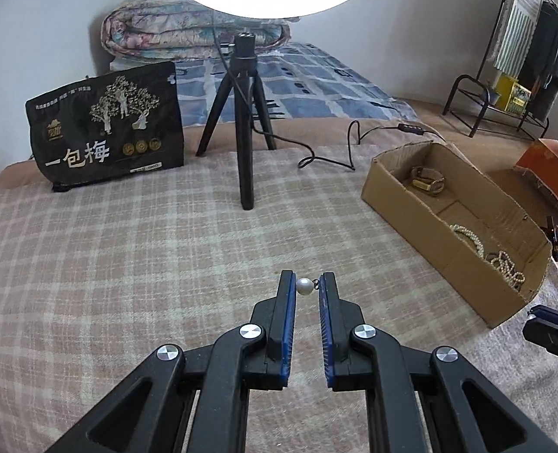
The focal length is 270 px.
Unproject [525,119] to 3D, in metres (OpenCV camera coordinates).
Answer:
(2.504, -1.080, 1.685)

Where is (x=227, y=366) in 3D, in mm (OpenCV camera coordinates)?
(-15, 38, 65)

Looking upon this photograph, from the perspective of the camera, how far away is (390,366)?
0.060 metres

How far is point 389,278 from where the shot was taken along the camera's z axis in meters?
0.261

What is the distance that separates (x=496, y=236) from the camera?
0.304m

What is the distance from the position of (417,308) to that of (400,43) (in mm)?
1806

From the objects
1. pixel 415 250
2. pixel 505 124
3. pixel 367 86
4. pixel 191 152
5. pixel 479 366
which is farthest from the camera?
pixel 505 124

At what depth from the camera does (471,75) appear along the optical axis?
153.9 cm

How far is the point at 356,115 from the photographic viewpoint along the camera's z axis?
567mm

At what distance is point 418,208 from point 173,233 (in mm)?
267

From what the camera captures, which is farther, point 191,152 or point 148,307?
point 191,152

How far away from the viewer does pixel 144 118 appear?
0.967ft

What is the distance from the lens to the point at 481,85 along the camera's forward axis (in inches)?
46.25

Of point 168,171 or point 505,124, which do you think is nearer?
point 168,171

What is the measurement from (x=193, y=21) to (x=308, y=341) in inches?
39.75

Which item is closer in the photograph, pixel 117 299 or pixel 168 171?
pixel 117 299

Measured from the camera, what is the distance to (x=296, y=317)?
229 mm

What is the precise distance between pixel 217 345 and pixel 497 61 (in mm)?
2107

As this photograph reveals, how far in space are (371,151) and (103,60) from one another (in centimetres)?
100.7

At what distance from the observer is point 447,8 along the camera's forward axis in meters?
1.097

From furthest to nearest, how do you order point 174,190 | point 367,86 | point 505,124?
point 505,124 → point 367,86 → point 174,190

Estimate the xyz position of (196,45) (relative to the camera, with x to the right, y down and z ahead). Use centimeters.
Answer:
(-32.0, -64.6, 77.8)

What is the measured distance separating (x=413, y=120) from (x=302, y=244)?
55.4 cm
